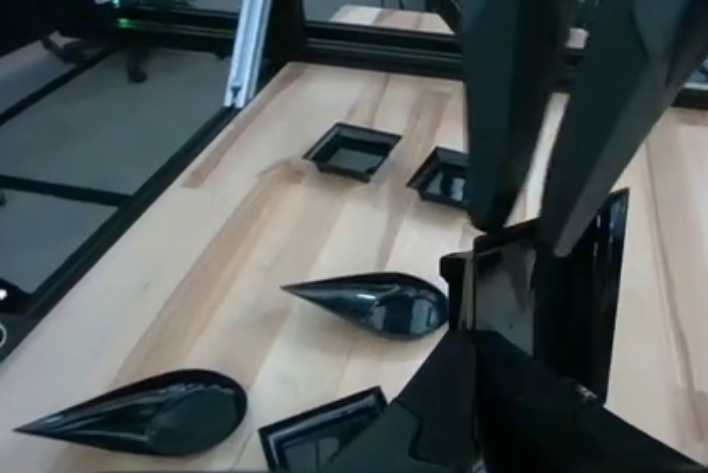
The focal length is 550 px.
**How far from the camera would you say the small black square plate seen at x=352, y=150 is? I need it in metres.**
Roughly 0.455 metres.

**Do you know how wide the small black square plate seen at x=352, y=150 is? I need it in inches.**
Roughly 2.3 inches.

